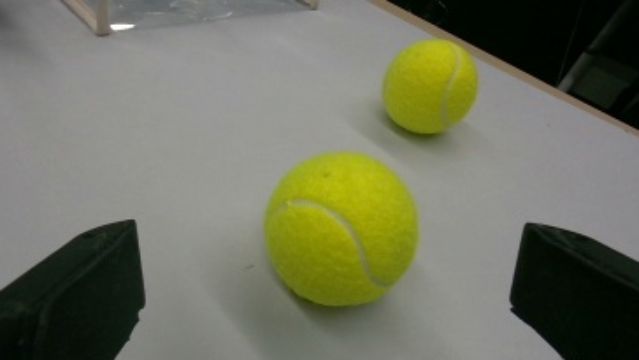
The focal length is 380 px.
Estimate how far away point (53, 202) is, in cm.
19.3
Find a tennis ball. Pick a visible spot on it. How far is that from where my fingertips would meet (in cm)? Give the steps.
Where the fingertips would meet: pixel (324, 232), depth ≈ 11.2 cm
Tennis ball: pixel (339, 216), depth ≈ 13.8 cm
Ahead = object depth - fingertip depth = 13.8 - 11.2 = 2.6 cm
Right of the fingertips ≈ 0.7 cm
Down from the fingertips ≈ -0.4 cm
Distance = √(ahead² + right² + down²) = √(2.6² + 0.7² + (-0.4)²) = 2.7 cm
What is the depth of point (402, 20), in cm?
47.2
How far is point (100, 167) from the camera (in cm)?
21.5
